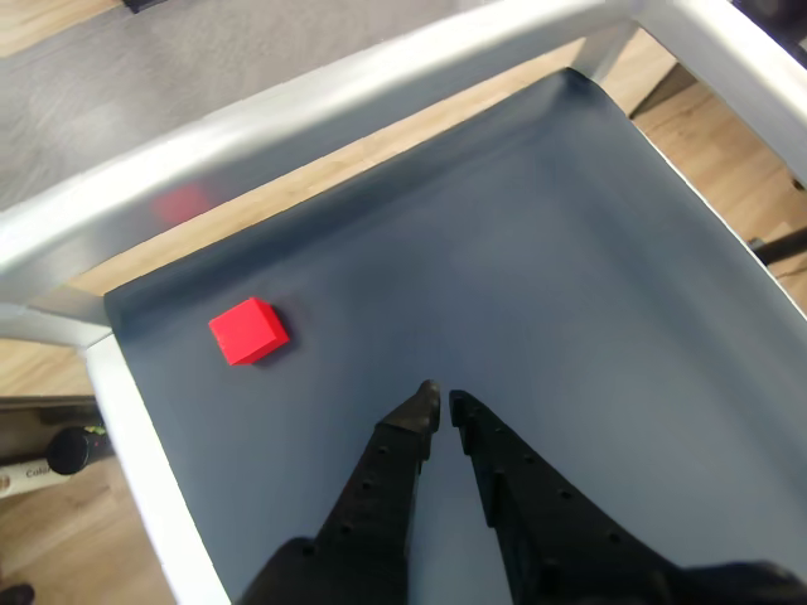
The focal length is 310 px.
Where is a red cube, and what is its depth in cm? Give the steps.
Position in the image: (247, 330)
Opposite edges: (234, 306), (264, 357)
Size in pixels = √((264 - 234)² + (357 - 306)²) = 59 px
True size ≈ 3.6 cm
Depth = focal length · true size / size in pixels = 310 · 3.6 / 59 = 18.9 cm
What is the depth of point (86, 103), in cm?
126.8
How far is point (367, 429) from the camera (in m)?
0.206
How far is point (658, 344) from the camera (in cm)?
23.0
